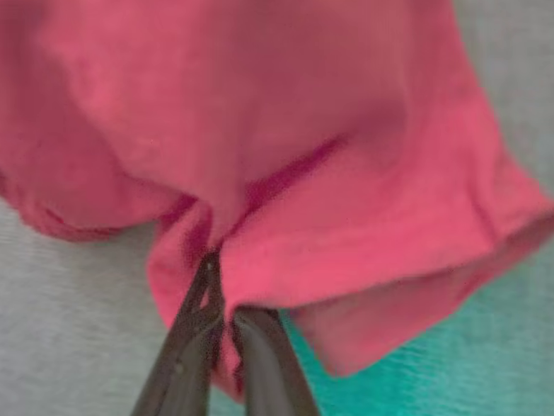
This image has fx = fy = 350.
distance camera point column 547, row 98
(in cm) Return JSON.
Answer: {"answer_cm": 11.6}
From where this photo was taken, how far away is point column 518, row 312 in cm? Return JSON.
Answer: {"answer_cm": 9.7}
What's the depth to point column 388, row 154 in cm? Return JSON.
Answer: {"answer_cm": 10.8}
distance from camera to point column 0, row 285 in cm? Return JSON.
Answer: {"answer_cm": 12.1}
Guess how far point column 93, row 397 is from the lens. (in cm) Return JSON.
Answer: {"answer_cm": 10.4}
Work out how far point column 81, row 270 is from point column 518, row 139. (in cm) Return JSON.
Answer: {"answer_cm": 14.7}
